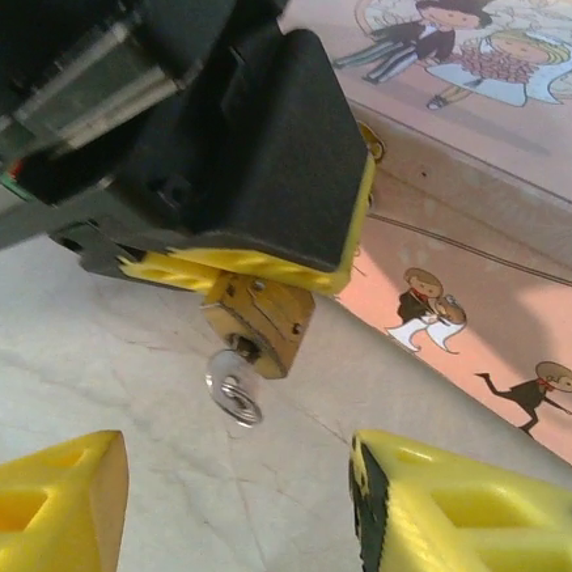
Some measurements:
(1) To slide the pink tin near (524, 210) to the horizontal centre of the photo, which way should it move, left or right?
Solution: left
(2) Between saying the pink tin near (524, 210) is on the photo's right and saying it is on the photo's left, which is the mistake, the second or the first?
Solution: the second
